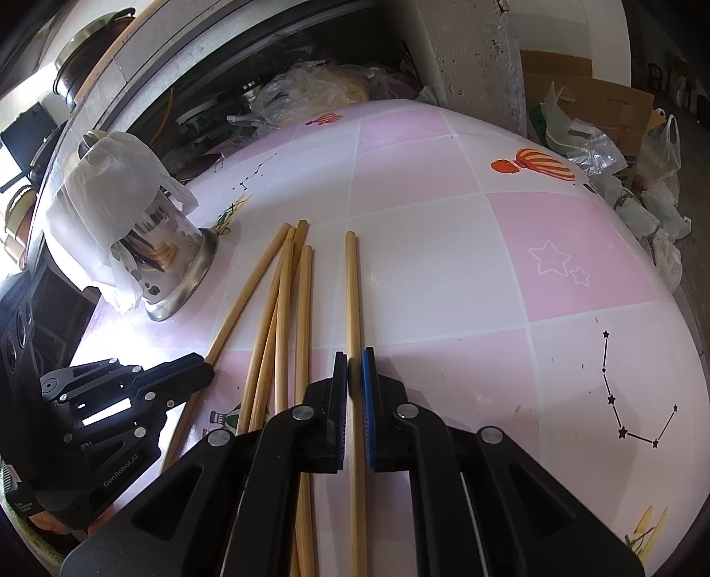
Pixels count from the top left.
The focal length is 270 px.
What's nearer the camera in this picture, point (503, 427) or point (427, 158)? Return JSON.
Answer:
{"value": "point (503, 427)"}
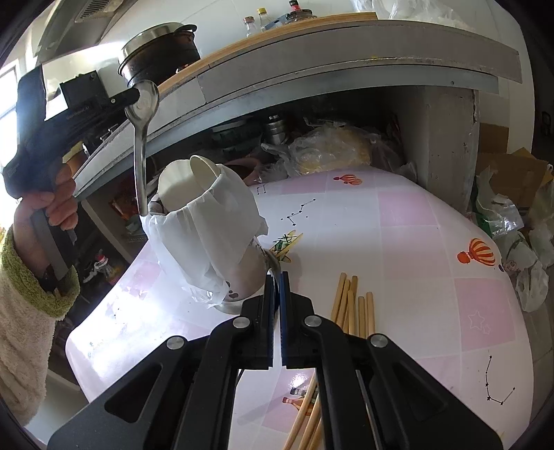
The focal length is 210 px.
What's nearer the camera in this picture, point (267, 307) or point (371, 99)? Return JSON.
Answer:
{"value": "point (267, 307)"}
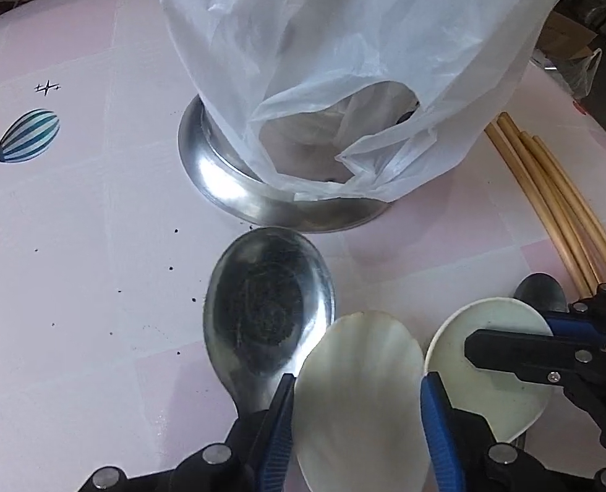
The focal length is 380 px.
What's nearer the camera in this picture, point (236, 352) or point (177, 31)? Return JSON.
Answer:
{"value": "point (177, 31)"}
